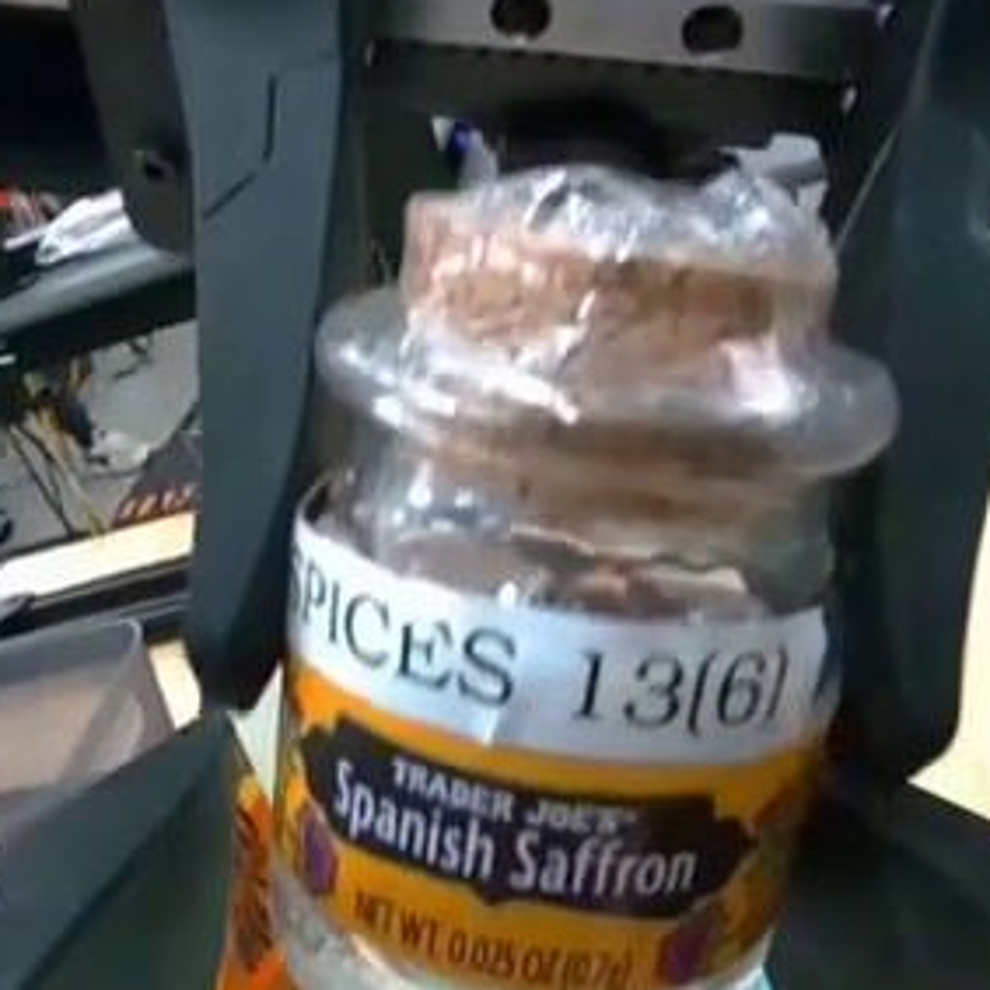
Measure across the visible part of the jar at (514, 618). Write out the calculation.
True size ≈ 3.5 cm
Opposite edges: (291, 591), (833, 658)
Apparent size = sqrt((833 - 291)^2 + (658 - 591)^2) = 546 px
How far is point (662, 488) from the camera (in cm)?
6.5
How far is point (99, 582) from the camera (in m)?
0.750
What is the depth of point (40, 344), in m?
1.027
